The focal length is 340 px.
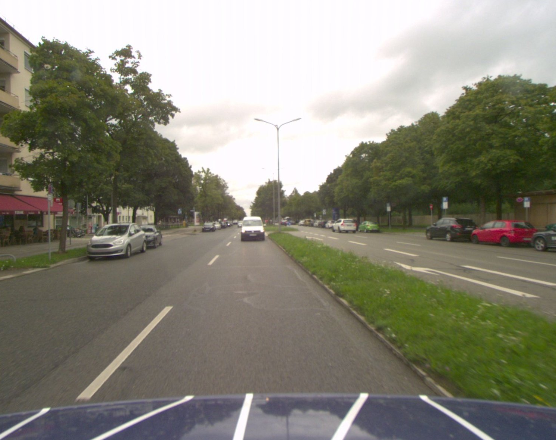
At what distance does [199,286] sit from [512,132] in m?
22.6

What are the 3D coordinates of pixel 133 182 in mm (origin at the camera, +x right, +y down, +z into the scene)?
(-20469, -5231, 46151)

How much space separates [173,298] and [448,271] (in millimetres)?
8138

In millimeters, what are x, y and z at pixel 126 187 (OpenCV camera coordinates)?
(-19520, -4084, 41756)

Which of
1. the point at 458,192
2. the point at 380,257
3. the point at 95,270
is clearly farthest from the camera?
the point at 458,192

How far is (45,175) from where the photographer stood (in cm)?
1291

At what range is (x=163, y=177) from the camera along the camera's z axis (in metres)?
47.6

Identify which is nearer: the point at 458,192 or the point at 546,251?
the point at 546,251

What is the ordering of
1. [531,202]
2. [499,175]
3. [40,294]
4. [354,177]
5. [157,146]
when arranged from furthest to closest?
1. [354,177]
2. [531,202]
3. [499,175]
4. [157,146]
5. [40,294]

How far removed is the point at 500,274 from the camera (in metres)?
10.3

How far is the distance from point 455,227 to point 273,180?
50.9 metres

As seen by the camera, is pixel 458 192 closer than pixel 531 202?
No

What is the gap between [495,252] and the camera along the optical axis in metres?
17.5

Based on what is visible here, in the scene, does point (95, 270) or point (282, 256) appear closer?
point (95, 270)

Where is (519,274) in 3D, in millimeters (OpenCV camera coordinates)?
(6834, 1572, 10346)

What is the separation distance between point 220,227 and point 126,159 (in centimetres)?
4088

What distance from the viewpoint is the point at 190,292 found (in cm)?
775

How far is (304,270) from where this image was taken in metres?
9.95

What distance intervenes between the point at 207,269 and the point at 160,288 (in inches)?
127

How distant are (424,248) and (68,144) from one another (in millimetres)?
18056

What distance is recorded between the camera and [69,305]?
6.73 meters

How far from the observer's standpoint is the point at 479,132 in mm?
24574

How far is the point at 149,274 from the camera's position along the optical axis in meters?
10.5
